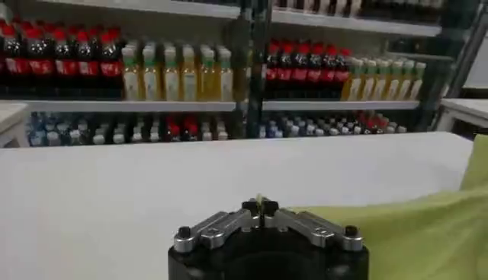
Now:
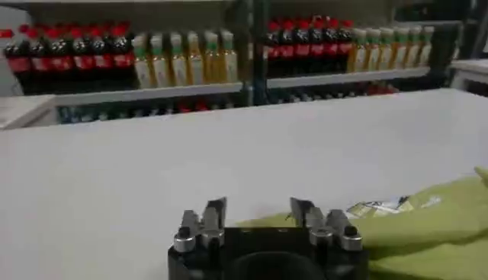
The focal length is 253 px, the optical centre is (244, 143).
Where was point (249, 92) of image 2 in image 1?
[243, 113]
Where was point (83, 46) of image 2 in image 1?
[67, 50]
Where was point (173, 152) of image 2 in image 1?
[164, 195]
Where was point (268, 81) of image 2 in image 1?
[264, 103]
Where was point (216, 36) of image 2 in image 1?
[212, 52]
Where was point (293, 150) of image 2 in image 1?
[300, 201]
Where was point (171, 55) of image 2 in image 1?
[164, 68]
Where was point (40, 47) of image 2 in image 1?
[17, 47]
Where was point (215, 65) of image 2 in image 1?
[209, 83]
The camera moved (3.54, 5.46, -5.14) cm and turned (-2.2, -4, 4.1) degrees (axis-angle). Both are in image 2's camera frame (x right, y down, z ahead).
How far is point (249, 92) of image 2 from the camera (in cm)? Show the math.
Match in image 1: (243, 113)
Lens distortion: small
With the camera's turn undone = (243, 113) rotated by (2.2, 4, -4.1) degrees = (258, 103)
Disparity in y = 103 - 92 = 11 px
Pixels from centre = 103 - 143 = -40 px
Depth = (focal length * move down - pixels from centre * move ahead) / disparity = (253 * 5.46 - (-40) * (-5.14)) / 11 = (1381.38 - 205.6) / 11 = 1175.78 / 11 = 106.9 cm
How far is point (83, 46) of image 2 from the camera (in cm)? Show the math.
Match in image 1: (67, 50)
Lens distortion: small
With the camera's turn undone = (67, 50) rotated by (2.2, 4, -4.1) degrees = (84, 55)
Disparity in y = 55 - 46 = 9 px, too small to triangulate
Depth ~ 94.3 cm
